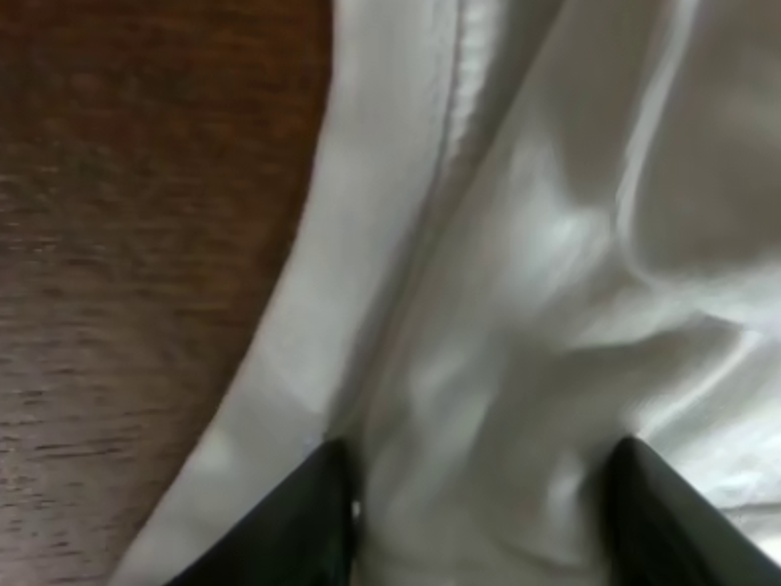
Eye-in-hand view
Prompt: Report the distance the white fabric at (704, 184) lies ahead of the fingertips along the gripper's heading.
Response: 0.011 m

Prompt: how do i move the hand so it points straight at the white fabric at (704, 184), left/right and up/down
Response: Right by 0.030 m / up by 0.041 m

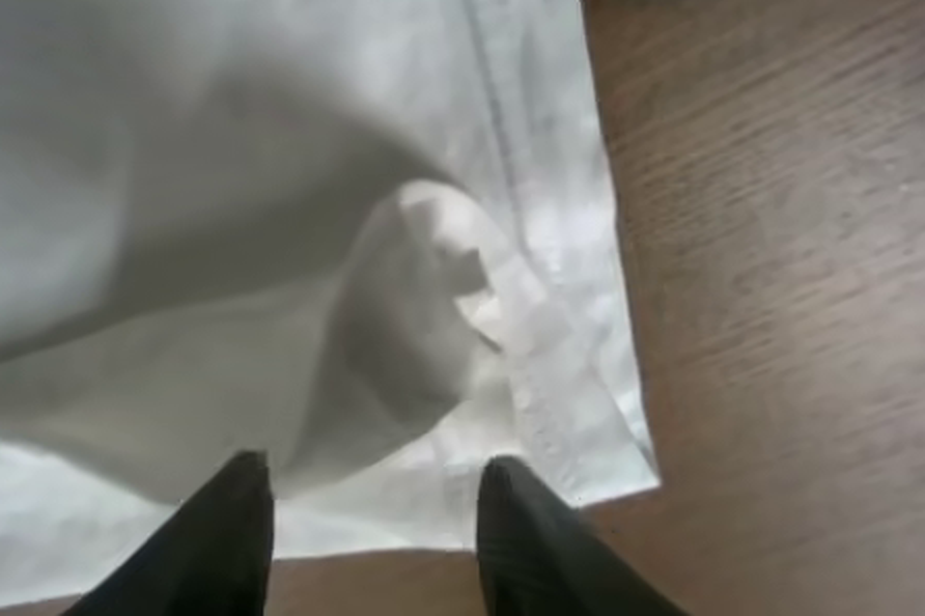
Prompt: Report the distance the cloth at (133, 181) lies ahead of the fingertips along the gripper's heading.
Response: 0.062 m

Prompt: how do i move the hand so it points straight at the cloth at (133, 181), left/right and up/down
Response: Left by 0.051 m / up by 0.023 m

